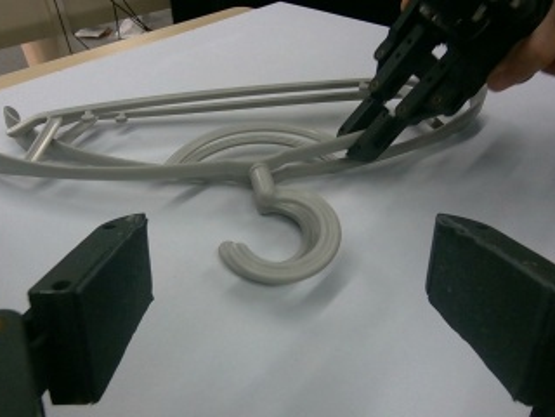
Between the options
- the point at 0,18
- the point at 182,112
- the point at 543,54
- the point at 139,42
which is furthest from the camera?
the point at 0,18

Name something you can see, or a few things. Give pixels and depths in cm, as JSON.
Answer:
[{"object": "hooks", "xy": [325, 237], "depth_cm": 23.4}]

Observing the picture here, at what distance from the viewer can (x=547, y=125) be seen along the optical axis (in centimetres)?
37.3

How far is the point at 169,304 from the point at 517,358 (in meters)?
0.16

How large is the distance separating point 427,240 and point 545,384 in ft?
0.60

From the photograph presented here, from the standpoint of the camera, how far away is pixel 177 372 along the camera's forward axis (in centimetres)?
17.2

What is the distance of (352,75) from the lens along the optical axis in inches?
17.34

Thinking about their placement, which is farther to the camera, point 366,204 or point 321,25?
point 321,25

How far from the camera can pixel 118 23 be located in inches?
62.86

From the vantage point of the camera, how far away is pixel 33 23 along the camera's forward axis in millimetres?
1384

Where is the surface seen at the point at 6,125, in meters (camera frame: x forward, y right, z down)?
(0.324, -0.244, -0.074)

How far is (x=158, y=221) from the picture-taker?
24.5cm

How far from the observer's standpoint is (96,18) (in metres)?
1.51

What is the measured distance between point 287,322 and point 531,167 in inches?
10.05

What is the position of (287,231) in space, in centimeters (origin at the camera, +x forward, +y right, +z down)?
(24.5, 0.6, 1.5)

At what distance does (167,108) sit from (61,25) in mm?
1485

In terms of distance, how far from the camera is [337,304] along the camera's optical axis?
8.13 inches

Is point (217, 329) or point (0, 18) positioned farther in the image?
point (0, 18)
